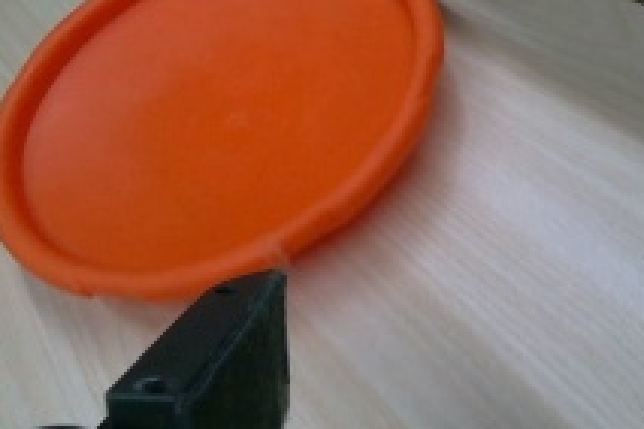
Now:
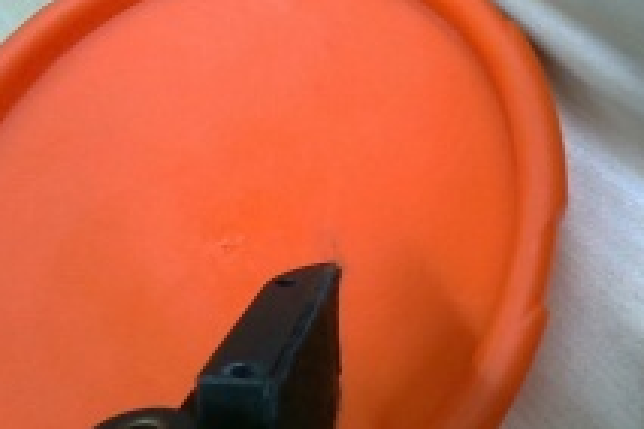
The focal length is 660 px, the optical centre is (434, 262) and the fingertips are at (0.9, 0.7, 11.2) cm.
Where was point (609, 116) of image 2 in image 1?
[483, 37]
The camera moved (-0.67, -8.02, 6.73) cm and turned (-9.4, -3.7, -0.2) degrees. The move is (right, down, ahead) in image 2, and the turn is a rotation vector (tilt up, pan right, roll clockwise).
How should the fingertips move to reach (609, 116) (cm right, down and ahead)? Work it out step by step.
In image 1: (483, 37)
Lens distortion: small
Corrected for the turn = (483, 37) rotated by (9.4, 3.7, 0.2) degrees = (533, -94)
Disparity in y = -94 - 116 = -210 px
Pixels from centre = -94 - 262 = -356 px
Depth = (focal length · move down - pixels from centre · move ahead) / disparity = (660 · (-8.02) - (-356) · 6.73) / (-210) = (-5293.2 - (-2395.88)) / (-210) = -2897.32 / (-210) = 13.8 cm
Right of the camera = (x - centre x) · depth / focal length = (609 - 434) · 13.8 / 660 = 3.7 cm
Down from the camera = (y - centre y) · depth / focal length = (116 - 262) · 13.8 / 660 = -3.1 cm
From the fingertips = (right, down, depth) - fingertips = (3.7, -3.1, 13.8) - (0.9, 0.7, 11.2) = (2.8, -3.8, 2.6) cm
Would closing now pinch that exact spot? no
